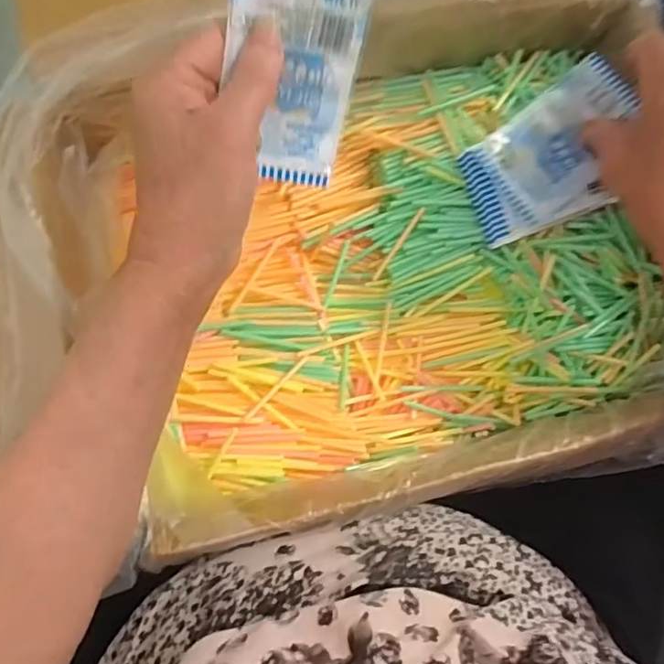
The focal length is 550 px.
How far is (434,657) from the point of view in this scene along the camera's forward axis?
228mm

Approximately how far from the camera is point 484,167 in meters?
0.38

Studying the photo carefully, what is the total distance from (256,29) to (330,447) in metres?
0.24

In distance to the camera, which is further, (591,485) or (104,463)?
(591,485)

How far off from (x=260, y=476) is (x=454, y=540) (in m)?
0.12

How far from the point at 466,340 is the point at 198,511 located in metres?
0.21

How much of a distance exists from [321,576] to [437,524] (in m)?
0.08

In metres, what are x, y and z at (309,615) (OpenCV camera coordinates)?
(-0.011, 0.133, 0.255)

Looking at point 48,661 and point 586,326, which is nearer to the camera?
point 48,661

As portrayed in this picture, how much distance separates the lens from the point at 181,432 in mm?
348

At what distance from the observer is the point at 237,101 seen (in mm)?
241

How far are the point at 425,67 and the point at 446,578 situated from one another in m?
0.33

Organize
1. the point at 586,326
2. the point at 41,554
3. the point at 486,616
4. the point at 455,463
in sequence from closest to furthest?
the point at 41,554 → the point at 486,616 → the point at 455,463 → the point at 586,326

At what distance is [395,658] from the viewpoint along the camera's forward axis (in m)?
0.23

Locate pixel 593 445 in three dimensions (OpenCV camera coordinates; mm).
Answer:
(150, 66, 320)

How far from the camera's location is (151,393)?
0.24m

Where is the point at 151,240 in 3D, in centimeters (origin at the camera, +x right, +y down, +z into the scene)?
(-7.7, -3.9, 23.4)

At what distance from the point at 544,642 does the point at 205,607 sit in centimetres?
16.4

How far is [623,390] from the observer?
1.261ft

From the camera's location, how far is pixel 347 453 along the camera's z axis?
0.35 m

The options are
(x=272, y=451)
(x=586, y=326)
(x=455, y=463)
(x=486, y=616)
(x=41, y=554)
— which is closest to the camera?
(x=41, y=554)

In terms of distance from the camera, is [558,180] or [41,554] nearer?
[41,554]

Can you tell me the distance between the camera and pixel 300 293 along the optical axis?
0.39 m
